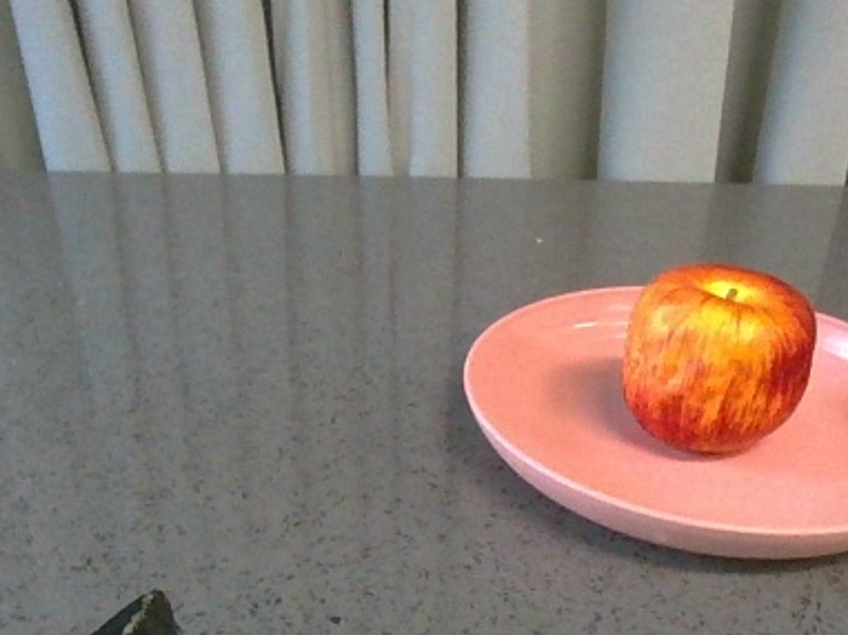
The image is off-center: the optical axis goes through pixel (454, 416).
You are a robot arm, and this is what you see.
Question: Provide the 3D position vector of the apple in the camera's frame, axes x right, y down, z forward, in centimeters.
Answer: (9.1, -2.3, 30.7)

